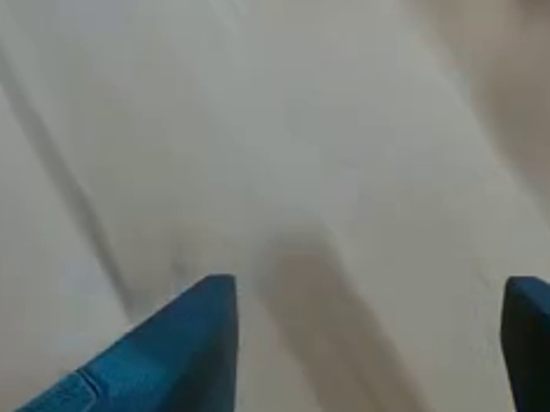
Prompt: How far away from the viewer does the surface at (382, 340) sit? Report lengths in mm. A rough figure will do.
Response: Approximately 161 mm.

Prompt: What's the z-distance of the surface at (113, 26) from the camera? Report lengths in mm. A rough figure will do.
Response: Around 172 mm.

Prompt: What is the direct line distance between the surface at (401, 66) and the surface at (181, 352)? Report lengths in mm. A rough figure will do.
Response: Around 110 mm.

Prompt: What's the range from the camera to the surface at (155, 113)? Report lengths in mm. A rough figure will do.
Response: Looks like 169 mm.

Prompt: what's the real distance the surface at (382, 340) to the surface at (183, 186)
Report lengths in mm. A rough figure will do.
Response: The distance is about 53 mm.

